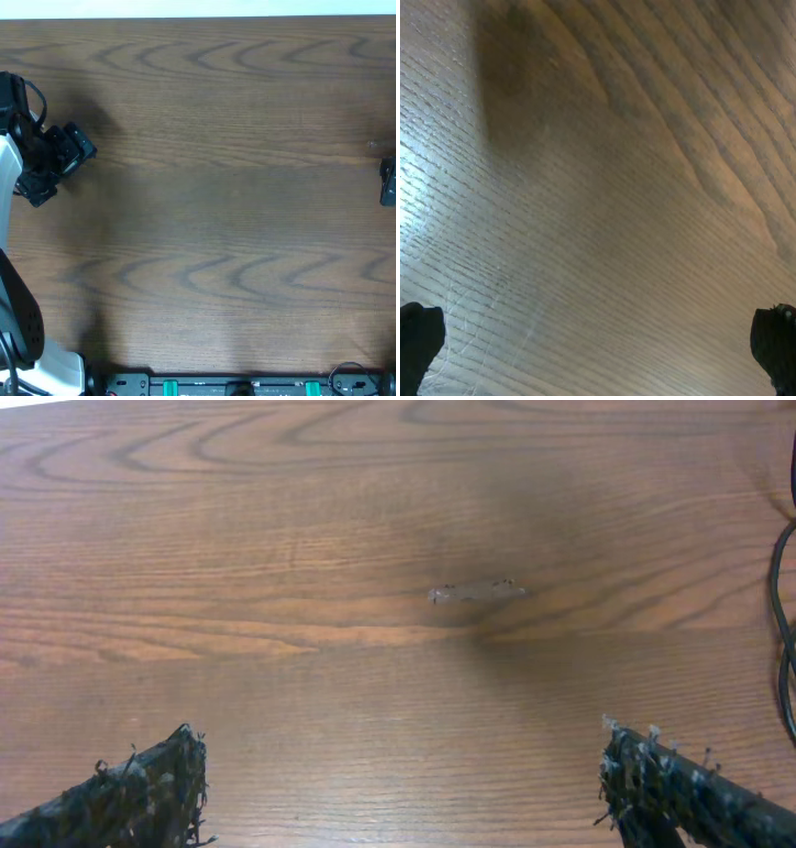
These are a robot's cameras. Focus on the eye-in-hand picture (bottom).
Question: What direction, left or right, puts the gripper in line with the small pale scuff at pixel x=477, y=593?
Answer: right

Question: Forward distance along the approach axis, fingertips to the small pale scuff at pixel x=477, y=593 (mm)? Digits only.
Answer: 256

